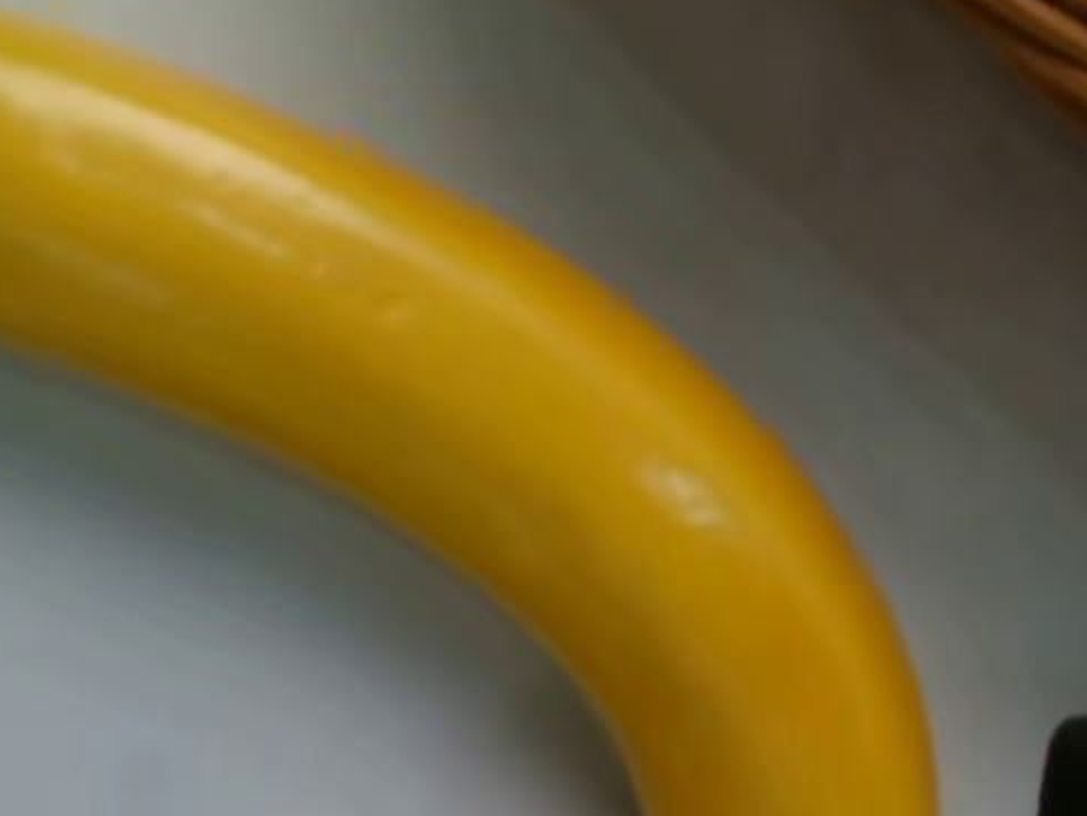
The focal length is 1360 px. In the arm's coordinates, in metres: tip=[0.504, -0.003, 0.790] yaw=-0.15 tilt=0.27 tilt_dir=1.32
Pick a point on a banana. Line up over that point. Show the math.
Banana: at (435, 382)
Spot straight below the gripper: (478, 593)
Error right in the picture ≈ -0.006 m
Error up in the picture ≈ 0.027 m
Picture right, in the arm's axes = (cos(yaw), sin(yaw)) = (cos(-0.15), sin(-0.15)) = (0.989, -0.149)
Picture up, in the arm's axes = (-sin(yaw), cos(yaw)) = (0.149, 0.989)
Move = error right × picture right + error up × picture up = -0.006 × (0.989, -0.149) + 0.027 × (0.149, 0.989) = (-0.002, 0.028) m
Goal = tip + move = (0.504, -0.003) + (-0.002, 0.028) = (0.502, 0.025) m
Length of the move = √((-0.002)² + 0.028²) = 0.028 m
Lined up to begin with (within 0.02 m)? 0.028 ≥ 0.02, so no
